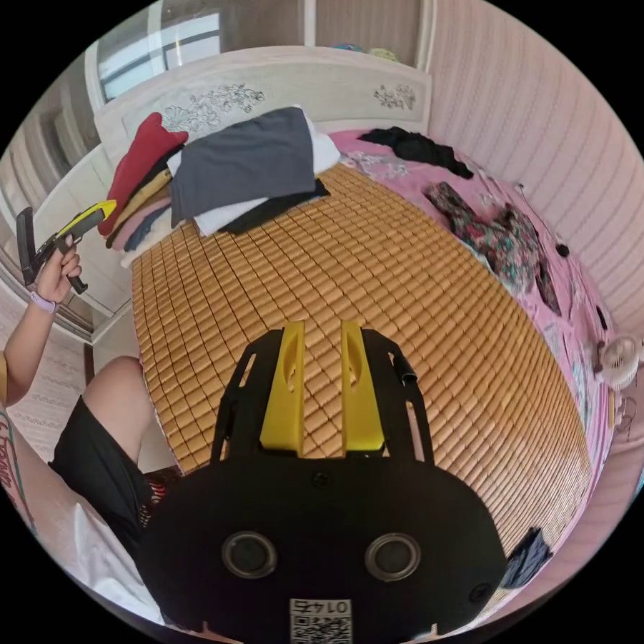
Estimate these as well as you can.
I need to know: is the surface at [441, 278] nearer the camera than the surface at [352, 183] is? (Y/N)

Y.

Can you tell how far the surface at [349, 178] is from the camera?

557mm.

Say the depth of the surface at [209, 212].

324mm.

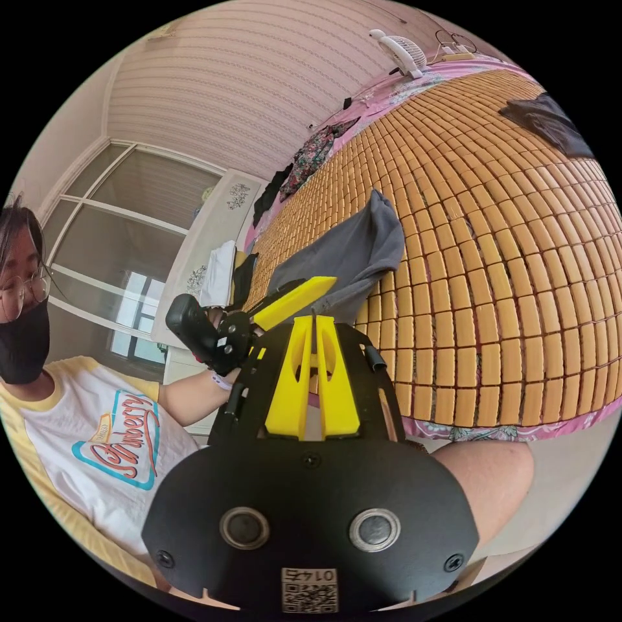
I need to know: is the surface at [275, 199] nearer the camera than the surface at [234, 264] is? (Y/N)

N.

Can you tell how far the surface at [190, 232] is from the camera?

1172mm.

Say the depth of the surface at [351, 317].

255mm.

